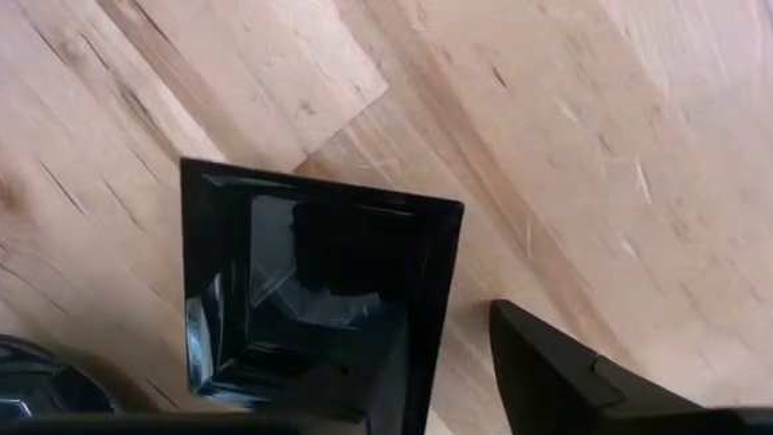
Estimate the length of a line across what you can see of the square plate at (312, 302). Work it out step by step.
Physical span ~ 6.0 cm
Edge pixels: (184, 281), (441, 324)
Apparent span = sqrt((441 - 184)**2 + (324 - 281)**2) = 261 px
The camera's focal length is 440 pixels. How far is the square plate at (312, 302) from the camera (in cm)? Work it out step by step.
Depth = focal length * physical span / apparent span = 440 * 6.0 / 261 = 10.1 cm
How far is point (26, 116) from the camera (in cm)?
11.4
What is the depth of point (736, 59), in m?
0.084
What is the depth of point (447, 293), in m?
0.092
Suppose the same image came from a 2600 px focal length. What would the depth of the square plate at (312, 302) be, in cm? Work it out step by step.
Depth = focal length * physical span / apparent span = 2600 * 6.0 / 261 = 59.8 cm
